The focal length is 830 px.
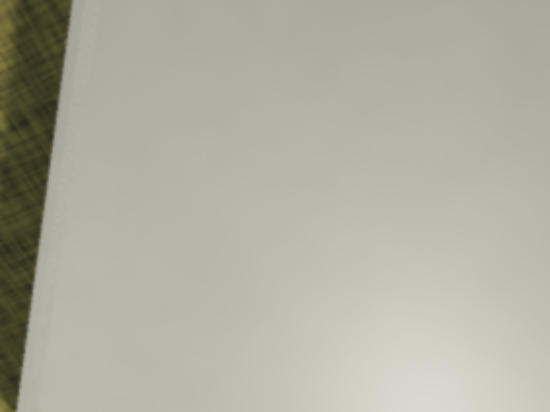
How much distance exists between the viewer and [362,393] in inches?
11.71

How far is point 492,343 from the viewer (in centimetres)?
28.7

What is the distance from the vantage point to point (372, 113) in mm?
248

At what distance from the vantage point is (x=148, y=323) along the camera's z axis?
283mm
